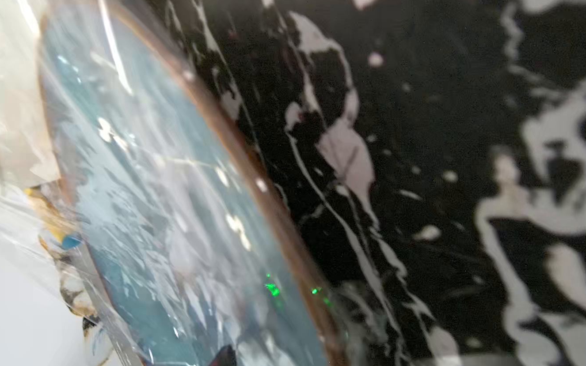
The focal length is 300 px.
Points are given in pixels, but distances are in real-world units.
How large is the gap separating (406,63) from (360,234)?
0.043m

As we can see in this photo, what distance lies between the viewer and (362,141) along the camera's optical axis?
0.074m

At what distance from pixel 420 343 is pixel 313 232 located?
42mm

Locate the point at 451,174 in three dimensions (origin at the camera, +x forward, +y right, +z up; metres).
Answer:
(0.061, 0.033, 0.002)

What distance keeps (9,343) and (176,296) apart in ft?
2.196

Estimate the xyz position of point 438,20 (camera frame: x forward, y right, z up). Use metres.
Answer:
(0.055, 0.027, 0.028)

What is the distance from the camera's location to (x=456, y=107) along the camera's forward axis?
0.057 metres

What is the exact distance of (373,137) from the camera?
0.071 metres

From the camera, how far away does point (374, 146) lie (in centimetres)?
7.2

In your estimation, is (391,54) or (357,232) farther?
(357,232)

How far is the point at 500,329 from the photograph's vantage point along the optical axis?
6.4 cm

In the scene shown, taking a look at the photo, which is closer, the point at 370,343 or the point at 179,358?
the point at 370,343

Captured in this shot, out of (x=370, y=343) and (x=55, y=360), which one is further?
(x=55, y=360)

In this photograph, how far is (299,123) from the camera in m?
0.086

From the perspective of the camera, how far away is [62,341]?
0.612 metres

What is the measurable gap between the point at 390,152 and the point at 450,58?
0.85 inches

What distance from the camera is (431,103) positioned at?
6.0 cm
